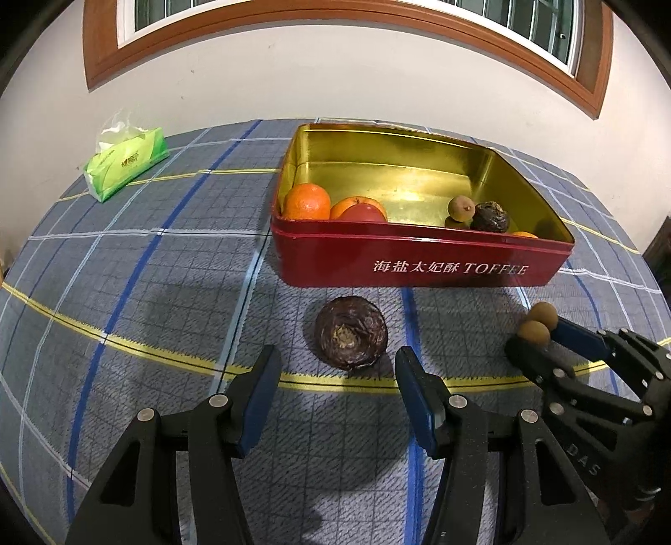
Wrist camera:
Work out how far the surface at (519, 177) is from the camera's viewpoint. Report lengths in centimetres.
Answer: 20.7
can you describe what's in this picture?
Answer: a robot gripper is near a dark wrinkled round fruit on a cloth-covered table, with a red and gold toffee tin holding several fruits behind it and a green packet off to the left.
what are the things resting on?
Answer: a table with a gray plaid cloth
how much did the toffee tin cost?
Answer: can't tell from the photo
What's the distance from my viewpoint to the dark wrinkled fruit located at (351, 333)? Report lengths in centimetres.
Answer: 12.0
